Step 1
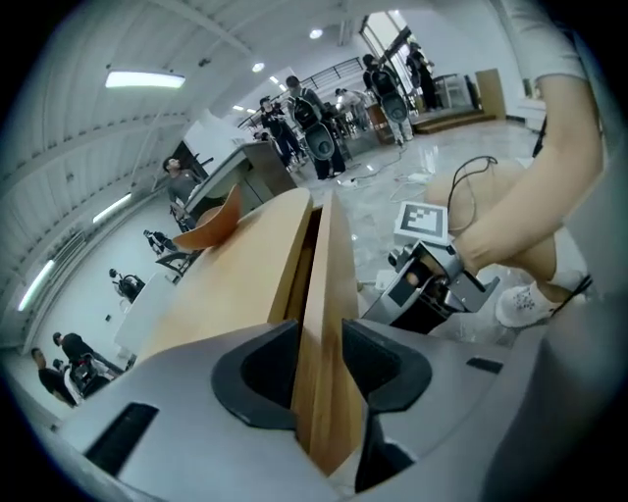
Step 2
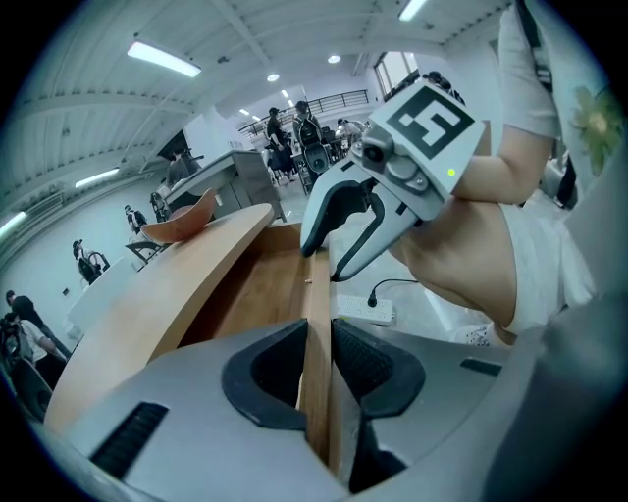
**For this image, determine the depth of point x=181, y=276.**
Its depth is about 14.8 centimeters.

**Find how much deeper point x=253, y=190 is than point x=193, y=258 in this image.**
Close to 70.7 centimeters.

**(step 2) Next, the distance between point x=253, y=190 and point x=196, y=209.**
It comes to 66.9 centimeters.

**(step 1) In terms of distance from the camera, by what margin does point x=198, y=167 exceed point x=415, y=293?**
Around 62.5 centimeters, I think.

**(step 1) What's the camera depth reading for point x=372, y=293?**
Its depth is about 54.6 centimeters.

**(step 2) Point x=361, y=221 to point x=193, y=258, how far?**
Looks like 117.6 centimeters.

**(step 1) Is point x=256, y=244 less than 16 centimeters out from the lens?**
No

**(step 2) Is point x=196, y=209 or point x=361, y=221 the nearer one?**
It looks like point x=196, y=209 is nearer.

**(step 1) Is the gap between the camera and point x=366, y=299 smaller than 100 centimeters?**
Yes

